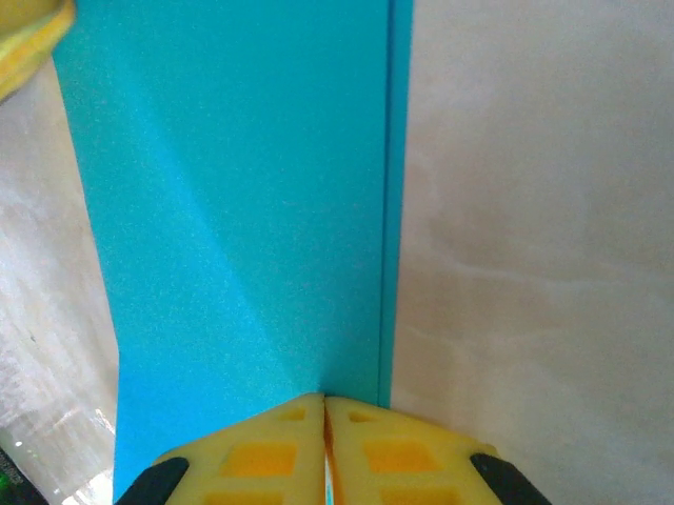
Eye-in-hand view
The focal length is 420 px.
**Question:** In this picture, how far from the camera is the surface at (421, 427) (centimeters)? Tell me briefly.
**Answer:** The surface at (421, 427) sits 7.3 cm from the camera.

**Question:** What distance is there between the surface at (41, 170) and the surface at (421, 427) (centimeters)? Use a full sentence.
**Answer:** The surface at (41, 170) and the surface at (421, 427) are 13.2 cm apart.

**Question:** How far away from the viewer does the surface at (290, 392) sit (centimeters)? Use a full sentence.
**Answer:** Along the camera's viewing axis, the surface at (290, 392) is 9.3 cm out.

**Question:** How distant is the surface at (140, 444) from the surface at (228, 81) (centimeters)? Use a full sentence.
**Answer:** The direct distance between the surface at (228, 81) and the surface at (140, 444) works out to 14.8 cm.

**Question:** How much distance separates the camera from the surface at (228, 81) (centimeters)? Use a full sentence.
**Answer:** The camera is separated from the surface at (228, 81) by 7.1 cm.

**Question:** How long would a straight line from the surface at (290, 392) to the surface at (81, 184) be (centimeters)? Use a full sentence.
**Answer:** The 3D distance between the surface at (290, 392) and the surface at (81, 184) comes to 8.3 cm.

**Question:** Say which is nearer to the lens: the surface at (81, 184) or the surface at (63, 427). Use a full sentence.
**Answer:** Comparing how far the surface at (81, 184) and the surface at (63, 427) are from the camera, the nearer is the surface at (81, 184).

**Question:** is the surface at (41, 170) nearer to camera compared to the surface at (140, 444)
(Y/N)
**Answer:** Y

